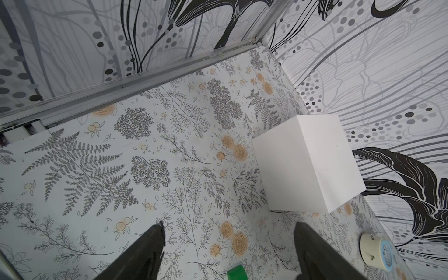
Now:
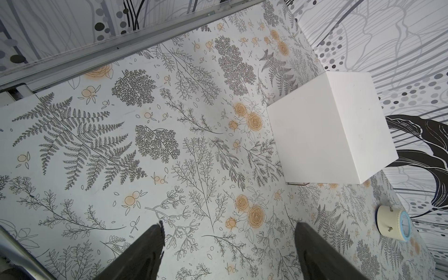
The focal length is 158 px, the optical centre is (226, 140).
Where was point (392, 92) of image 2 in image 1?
[364, 127]
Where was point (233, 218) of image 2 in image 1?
[217, 245]
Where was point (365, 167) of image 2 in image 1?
[333, 197]
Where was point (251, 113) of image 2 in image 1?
[238, 144]
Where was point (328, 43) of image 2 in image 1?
[307, 84]
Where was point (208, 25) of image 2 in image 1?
[202, 70]
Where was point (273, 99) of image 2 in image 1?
[258, 132]
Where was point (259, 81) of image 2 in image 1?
[246, 116]
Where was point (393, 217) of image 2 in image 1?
[375, 245]
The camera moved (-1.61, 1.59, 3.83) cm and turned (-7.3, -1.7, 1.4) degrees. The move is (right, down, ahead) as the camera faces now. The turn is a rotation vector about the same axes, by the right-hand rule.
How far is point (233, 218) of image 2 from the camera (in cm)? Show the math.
Match in image 1: (217, 245)
Lens distortion: small, but non-square pixels can throw off triangulation
Estimated depth ≈ 28.7 cm
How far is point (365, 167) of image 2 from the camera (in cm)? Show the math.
Match in image 1: (333, 197)
Lens distortion: small
With the camera's turn undone = (333, 197) rotated by (7.3, 1.7, -1.4) degrees = (337, 173)
Shift in x = 337 - 365 = -28 px
Pixels from centre = 337 - 226 = 111 px
Depth = (focal length · move right - pixels from centre · move ahead) / shift = (158 · (-1.61) - 111 · 3.83) / (-28) = (-254.38 - 425.13) / (-28) = -679.51 / (-28) = 24.3 cm
